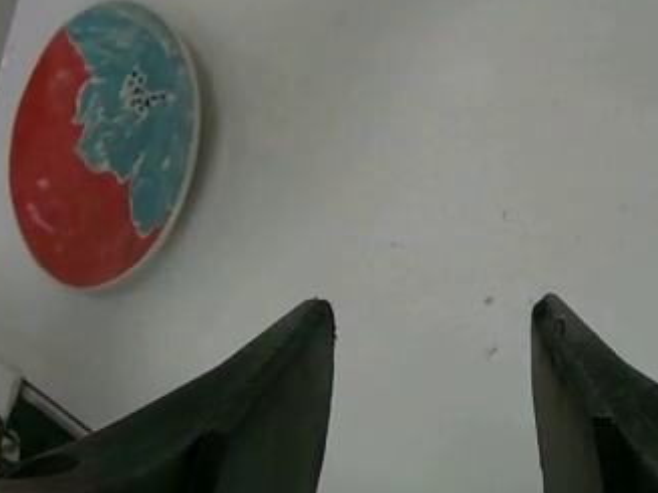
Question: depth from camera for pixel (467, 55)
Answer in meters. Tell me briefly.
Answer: The camera's distance to pixel (467, 55) comes out to 0.436 metres.

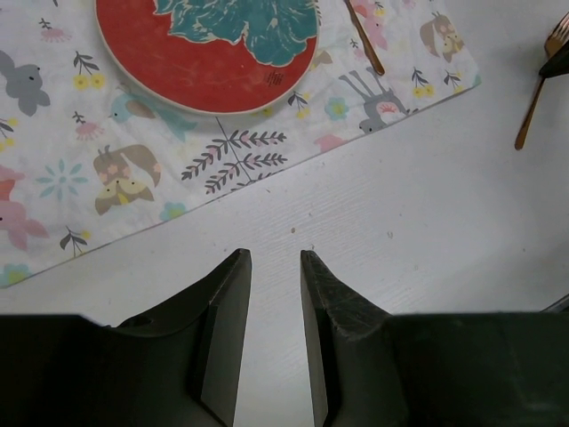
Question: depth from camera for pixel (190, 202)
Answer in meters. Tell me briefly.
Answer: The camera's distance to pixel (190, 202) comes out to 0.333 metres.

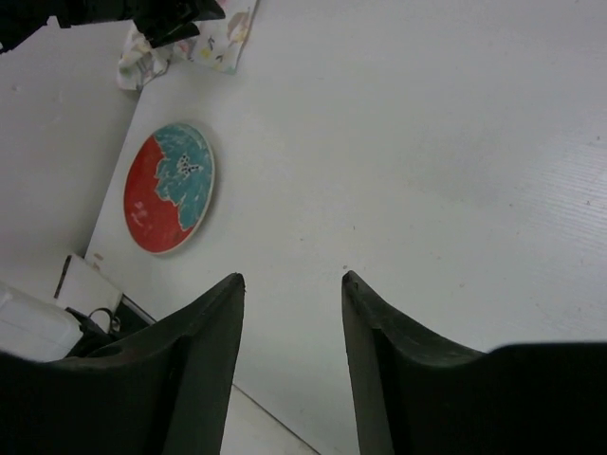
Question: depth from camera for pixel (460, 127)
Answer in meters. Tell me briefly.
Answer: The camera's distance to pixel (460, 127) comes out to 0.386 metres.

